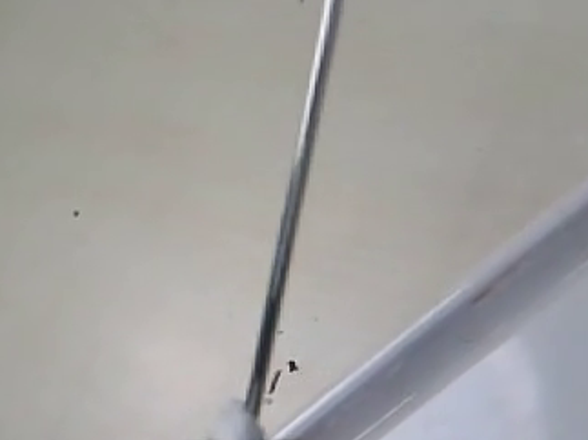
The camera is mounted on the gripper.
Input: Of pixel (419, 62) and pixel (284, 4), which lies nearer to the camera?
Output: It's pixel (419, 62).
Input: Of pixel (514, 146) and the skewer at (308, 139), which lies nearer to the camera?
Output: It's pixel (514, 146).
Input: Of pixel (364, 2) and pixel (523, 157), which lies nearer to the camera?
Output: It's pixel (523, 157).
Input: Find the distance between pixel (168, 286) and the camera. Give it in millimeters.
Output: Somewhere near 339 mm.
